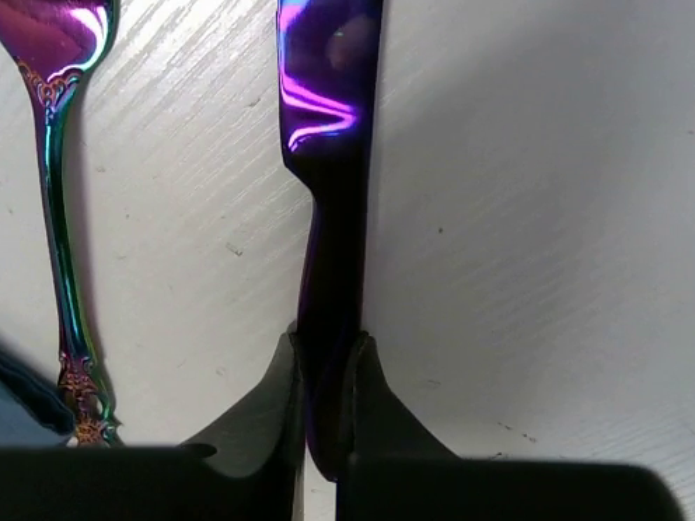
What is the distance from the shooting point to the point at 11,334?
0.149 metres

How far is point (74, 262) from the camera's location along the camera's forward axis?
137 mm

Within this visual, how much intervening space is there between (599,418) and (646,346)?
28mm

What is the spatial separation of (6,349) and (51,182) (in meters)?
0.058

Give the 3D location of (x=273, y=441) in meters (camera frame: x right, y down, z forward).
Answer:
(-0.011, 0.027, 0.079)

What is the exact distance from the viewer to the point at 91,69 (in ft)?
0.372

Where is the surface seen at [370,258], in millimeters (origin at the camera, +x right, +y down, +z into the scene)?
(6, 0, 134)

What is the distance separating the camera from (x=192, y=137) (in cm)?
12.0

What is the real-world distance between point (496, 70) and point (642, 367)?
0.306 ft

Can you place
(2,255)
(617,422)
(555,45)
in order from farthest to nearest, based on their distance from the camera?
(617,422) → (2,255) → (555,45)

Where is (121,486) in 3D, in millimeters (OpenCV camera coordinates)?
(-15, 15, 36)

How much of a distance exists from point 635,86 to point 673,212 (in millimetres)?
32

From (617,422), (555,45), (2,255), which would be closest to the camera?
(555,45)

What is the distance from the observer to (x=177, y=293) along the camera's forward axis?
0.141 meters

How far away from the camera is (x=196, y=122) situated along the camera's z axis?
0.390ft

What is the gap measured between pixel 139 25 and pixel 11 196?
52mm

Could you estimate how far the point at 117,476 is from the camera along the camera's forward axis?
36 millimetres

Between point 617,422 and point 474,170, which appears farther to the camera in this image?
point 617,422

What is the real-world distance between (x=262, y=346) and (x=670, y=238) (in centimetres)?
10.6

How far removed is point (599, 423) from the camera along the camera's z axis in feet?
0.524

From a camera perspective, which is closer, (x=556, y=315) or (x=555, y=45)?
(x=555, y=45)

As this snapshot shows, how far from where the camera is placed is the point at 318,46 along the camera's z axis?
10.9 centimetres

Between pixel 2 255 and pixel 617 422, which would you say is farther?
pixel 617 422
